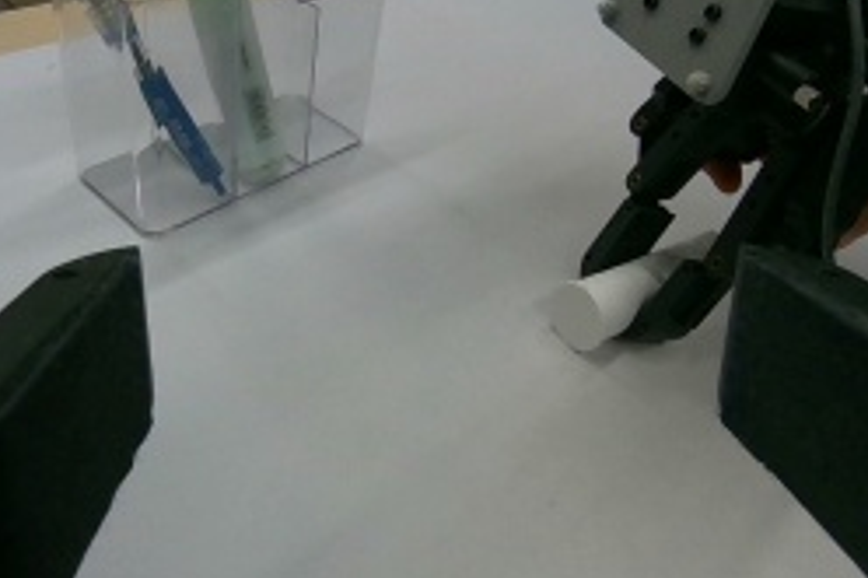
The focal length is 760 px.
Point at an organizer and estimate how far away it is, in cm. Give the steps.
Location: (302, 5)
Edges: (64, 93), (375, 41)
Size in pixels = √((375 − 64)² + (93 − 41)²) = 315 px
Real size ≈ 13.2 cm
Depth = focal length × real size / size in pixels = 760 × 13.2 / 315 = 31.8 cm
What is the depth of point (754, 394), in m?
0.089
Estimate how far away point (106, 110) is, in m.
0.286
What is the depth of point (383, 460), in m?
0.239
